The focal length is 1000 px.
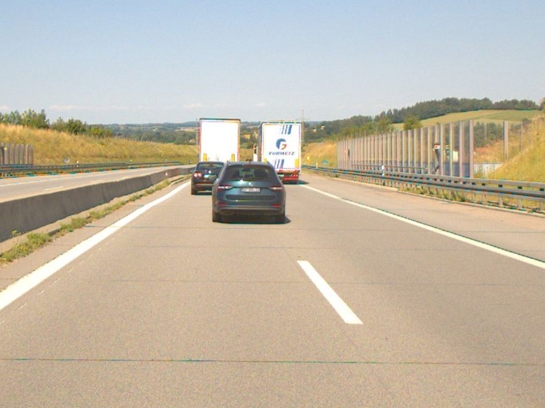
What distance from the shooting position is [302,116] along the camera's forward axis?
64409 mm

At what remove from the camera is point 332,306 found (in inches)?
416

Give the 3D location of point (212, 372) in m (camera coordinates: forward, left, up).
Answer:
(7.35, 0.44, -1.17)

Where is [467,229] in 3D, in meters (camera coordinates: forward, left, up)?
(22.73, -4.38, -0.55)

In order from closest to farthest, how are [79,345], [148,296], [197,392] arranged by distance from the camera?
1. [197,392]
2. [79,345]
3. [148,296]

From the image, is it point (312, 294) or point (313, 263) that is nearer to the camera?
point (312, 294)

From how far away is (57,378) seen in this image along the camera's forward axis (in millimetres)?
6998

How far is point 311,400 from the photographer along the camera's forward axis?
6464mm

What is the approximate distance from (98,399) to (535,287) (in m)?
7.59

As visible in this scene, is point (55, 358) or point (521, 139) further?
point (521, 139)

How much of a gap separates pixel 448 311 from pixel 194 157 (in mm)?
53408

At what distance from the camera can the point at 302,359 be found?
7.74 m

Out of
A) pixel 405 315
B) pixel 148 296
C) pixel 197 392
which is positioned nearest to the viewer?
pixel 197 392

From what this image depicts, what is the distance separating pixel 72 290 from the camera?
11.6 meters

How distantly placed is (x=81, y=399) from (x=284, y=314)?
3.82 meters

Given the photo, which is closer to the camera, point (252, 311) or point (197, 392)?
point (197, 392)

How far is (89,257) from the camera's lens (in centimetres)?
1532

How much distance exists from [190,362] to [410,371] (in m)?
1.62

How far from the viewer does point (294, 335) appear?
8.78 meters

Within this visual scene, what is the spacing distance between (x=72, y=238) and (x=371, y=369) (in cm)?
1210

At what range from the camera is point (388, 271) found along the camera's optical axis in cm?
1398

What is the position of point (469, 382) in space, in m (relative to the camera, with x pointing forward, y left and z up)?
(7.05, -1.36, -1.18)

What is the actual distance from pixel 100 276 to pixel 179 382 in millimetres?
6163
